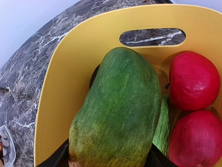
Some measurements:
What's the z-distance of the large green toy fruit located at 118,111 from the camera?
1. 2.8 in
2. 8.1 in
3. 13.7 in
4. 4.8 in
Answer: 1
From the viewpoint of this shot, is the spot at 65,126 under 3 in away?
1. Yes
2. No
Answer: 2
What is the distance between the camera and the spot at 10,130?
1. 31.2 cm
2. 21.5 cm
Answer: 1
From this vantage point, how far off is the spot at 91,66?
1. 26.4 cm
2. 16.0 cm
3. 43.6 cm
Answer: 2
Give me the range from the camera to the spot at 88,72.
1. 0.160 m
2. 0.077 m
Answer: 1
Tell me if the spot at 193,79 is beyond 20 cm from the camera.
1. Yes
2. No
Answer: 2
